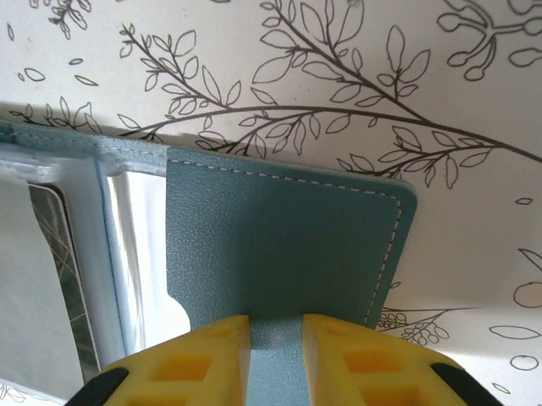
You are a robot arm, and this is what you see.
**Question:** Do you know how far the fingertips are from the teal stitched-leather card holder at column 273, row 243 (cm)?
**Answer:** 2.8 centimeters

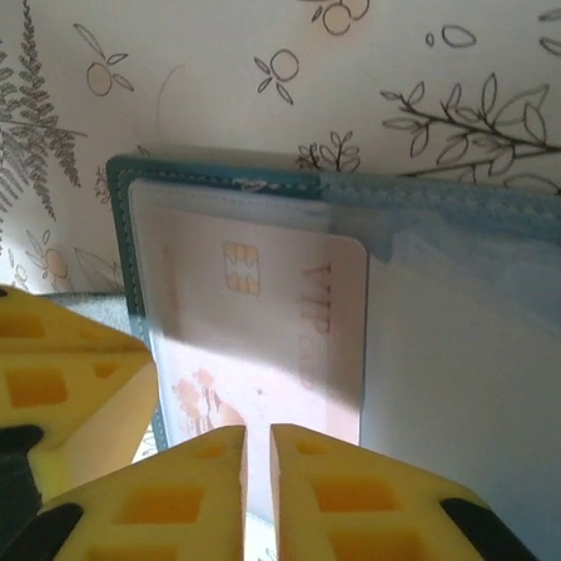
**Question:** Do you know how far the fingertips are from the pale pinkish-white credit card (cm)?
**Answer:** 3.1 centimeters

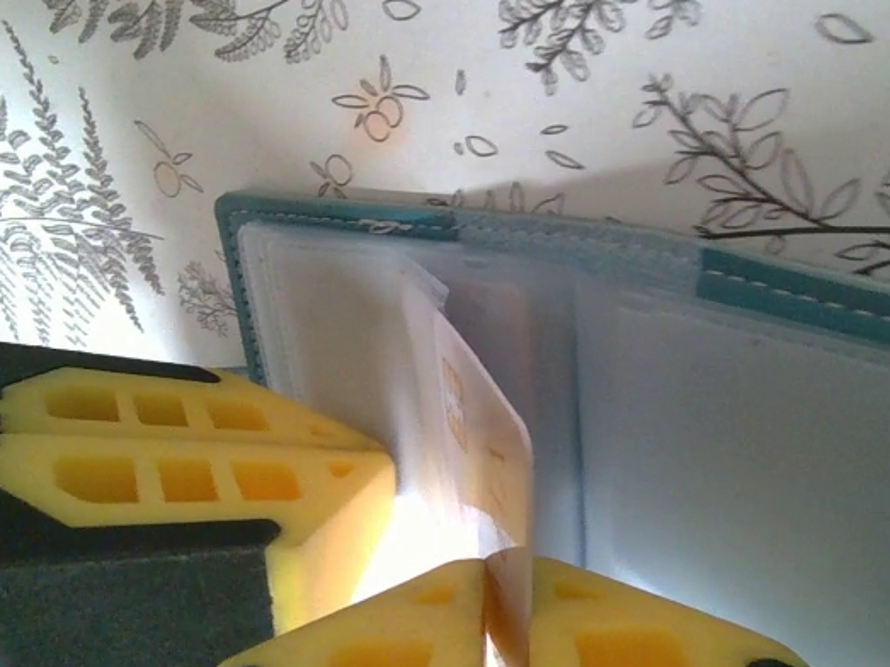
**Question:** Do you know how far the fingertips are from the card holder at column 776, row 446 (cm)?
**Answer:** 4.2 centimeters

